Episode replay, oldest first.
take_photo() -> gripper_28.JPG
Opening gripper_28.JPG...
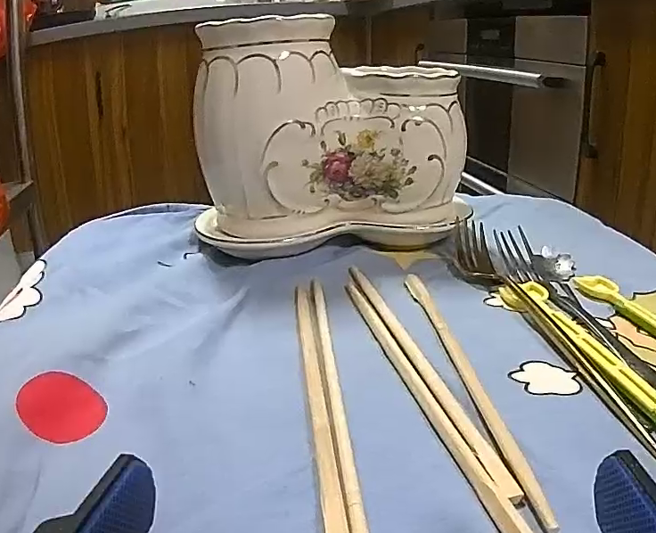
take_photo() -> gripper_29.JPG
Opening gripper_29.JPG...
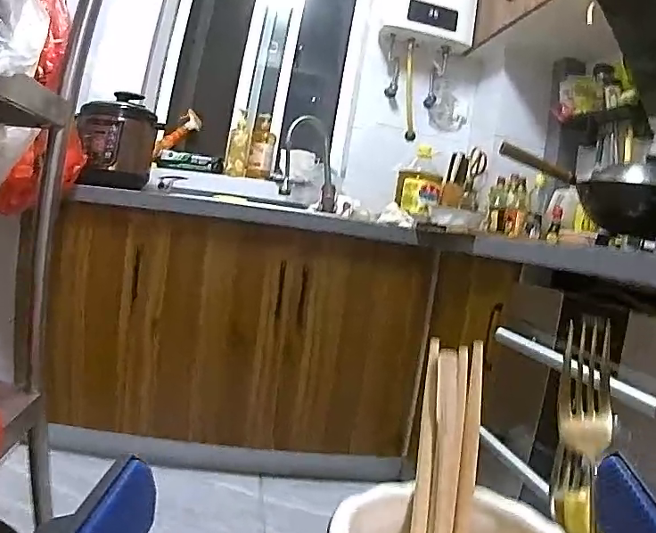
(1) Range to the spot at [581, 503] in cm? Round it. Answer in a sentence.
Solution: The distance between the lens and the spot at [581, 503] is 21 centimetres.
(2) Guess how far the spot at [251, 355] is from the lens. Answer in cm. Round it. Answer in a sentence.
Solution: The camera sees the spot at [251, 355] at a depth of 151 centimetres.
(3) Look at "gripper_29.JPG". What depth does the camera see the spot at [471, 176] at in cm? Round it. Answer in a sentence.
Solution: Looking through the camera, the spot at [471, 176] is about 192 centimetres away.
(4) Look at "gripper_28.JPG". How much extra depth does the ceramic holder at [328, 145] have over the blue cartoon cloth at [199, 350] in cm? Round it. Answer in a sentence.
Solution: How much farther the ceramic holder at [328, 145] is than the blue cartoon cloth at [199, 350] from the camera: 7 centimetres.
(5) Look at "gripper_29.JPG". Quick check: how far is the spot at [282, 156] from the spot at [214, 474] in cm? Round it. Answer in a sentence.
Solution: As the crow flies, the spot at [282, 156] to the spot at [214, 474] is 113 centimetres.
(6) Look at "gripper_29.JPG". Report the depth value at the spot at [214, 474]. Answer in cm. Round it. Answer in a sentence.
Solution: The camera sees the spot at [214, 474] at a depth of 151 centimetres.
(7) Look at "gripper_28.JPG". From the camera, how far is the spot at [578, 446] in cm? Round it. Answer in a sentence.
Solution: The spot at [578, 446] has a depth from the camera of 18 centimetres.
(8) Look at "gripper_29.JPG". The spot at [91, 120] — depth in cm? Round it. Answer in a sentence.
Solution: Relative to the camera, the spot at [91, 120] sits at a depth of 150 centimetres.
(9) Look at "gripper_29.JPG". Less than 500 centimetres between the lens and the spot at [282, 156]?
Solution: Yes.
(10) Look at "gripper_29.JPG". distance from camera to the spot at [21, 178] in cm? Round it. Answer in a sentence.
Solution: The depth of the spot at [21, 178] is 111 centimetres.
